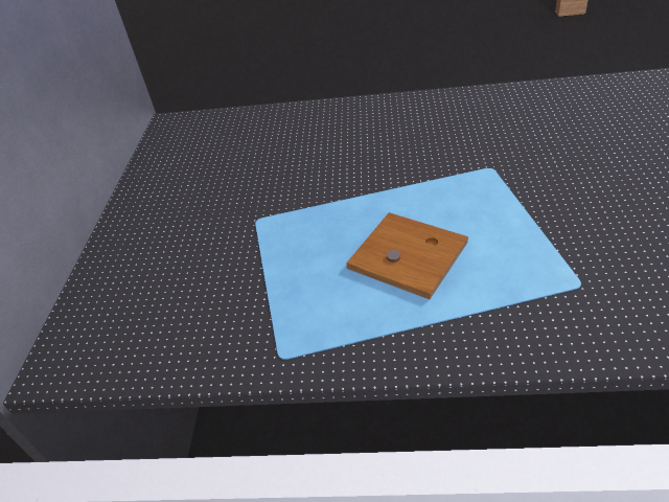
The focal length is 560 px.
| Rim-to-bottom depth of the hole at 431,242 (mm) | 6 mm |
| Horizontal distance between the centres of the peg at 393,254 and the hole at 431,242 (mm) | 67 mm |
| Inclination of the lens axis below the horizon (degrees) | 42 degrees |
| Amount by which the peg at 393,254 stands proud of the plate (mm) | 6 mm |
